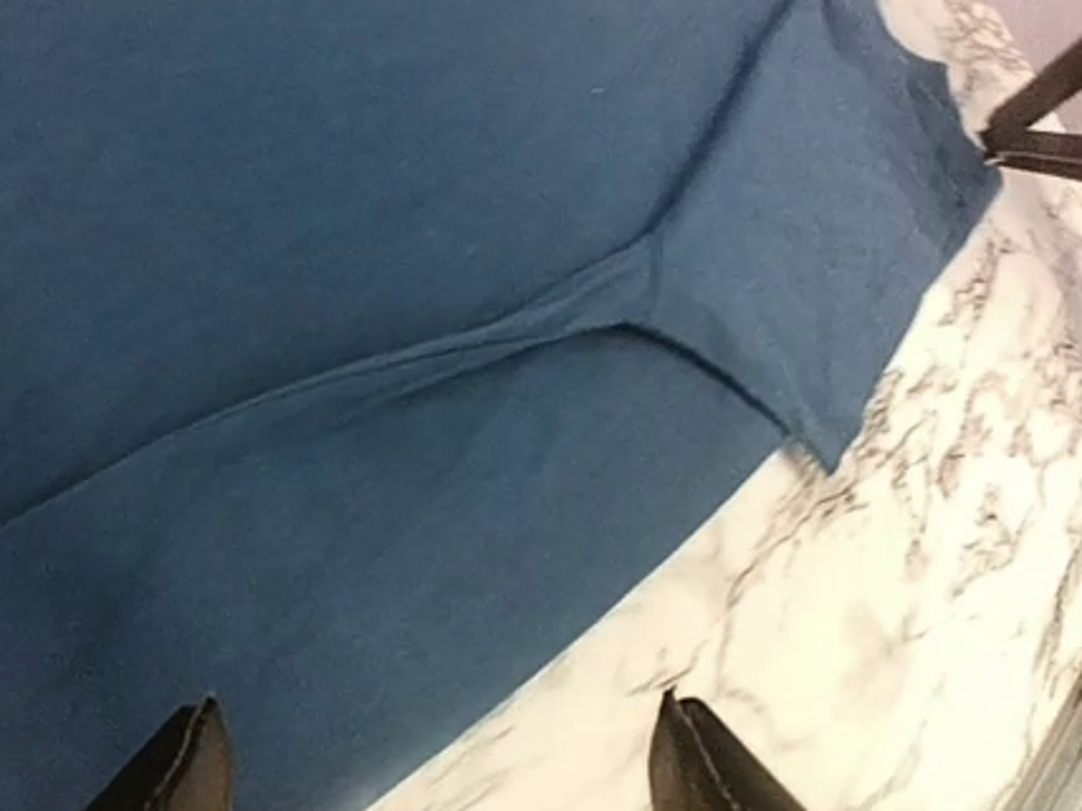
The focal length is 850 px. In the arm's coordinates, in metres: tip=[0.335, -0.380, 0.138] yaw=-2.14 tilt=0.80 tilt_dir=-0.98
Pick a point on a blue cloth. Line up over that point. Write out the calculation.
Blue cloth: pixel (256, 173)
Where the gripper would land: (258, 643)
Gap right in the picture ≈ -0.004 m
Gap up in the picture ≈ 0.130 m
Picture right, in the arm's axes = (cos(yaw), sin(yaw)) = (cos(-2.14), sin(-2.14)) = (-0.539, -0.842)
Picture up, in the arm's axes = (-sin(yaw), cos(yaw)) = (0.842, -0.539)
Move = gap right × picture right + gap up × picture up = -0.004 × (-0.539, -0.842) + 0.130 × (0.842, -0.539) = (0.112, -0.067) m
Target = tip + move = (0.335, -0.380) + (0.112, -0.067) = (0.447, -0.447) m
Distance to move = √(0.112² + (-0.067)²) = 0.131 m
Lined up before the move (within 0.02 m)? 0.131 ≥ 0.02, so no
